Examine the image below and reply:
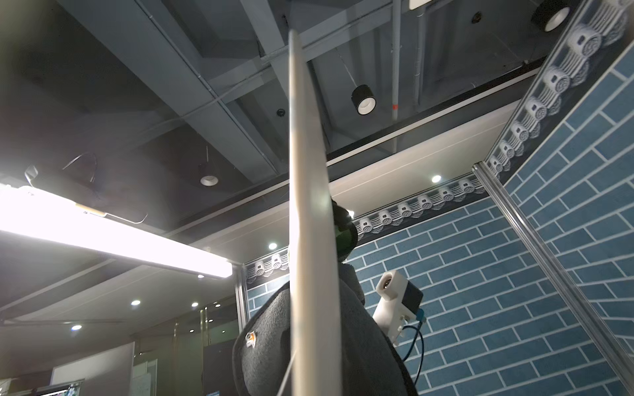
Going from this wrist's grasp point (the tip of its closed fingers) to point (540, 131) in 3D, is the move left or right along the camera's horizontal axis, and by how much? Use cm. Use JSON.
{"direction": "right", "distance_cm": 53.5}

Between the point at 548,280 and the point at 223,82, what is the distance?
6.127ft

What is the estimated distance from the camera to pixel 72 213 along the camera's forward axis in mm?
418

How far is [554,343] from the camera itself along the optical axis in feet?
1.954

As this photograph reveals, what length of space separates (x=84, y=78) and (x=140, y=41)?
0.610 metres

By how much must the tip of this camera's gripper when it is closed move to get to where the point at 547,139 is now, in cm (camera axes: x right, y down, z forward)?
(54.4, -19.9, 43.7)

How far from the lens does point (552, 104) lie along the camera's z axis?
491 millimetres

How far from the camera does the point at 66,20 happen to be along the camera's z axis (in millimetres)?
1292

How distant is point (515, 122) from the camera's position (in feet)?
1.949

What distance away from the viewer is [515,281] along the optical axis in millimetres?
662

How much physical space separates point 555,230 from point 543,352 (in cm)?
30.9

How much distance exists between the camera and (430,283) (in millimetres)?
710

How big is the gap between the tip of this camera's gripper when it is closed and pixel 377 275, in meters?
0.706

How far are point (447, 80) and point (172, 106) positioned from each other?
2271 millimetres

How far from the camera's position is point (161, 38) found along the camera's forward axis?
128.0cm

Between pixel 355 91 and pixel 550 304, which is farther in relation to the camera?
pixel 355 91

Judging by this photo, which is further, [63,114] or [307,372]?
[63,114]

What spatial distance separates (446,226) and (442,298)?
21.7 centimetres

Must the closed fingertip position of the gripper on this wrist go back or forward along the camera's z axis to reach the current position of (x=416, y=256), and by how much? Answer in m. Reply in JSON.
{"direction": "forward", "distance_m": 0.649}

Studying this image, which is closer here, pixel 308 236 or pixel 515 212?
pixel 308 236

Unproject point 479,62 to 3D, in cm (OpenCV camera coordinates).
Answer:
(141.8, -118.0, 197.3)

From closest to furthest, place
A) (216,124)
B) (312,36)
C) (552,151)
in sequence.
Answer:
(552,151)
(312,36)
(216,124)

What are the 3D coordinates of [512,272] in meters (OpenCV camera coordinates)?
(0.580, 0.189, 0.670)

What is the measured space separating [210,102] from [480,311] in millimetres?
1839

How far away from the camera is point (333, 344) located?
0.065m

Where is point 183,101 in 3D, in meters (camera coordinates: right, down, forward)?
(-0.949, -0.668, 1.539)

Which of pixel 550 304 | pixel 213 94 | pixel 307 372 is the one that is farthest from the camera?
pixel 213 94
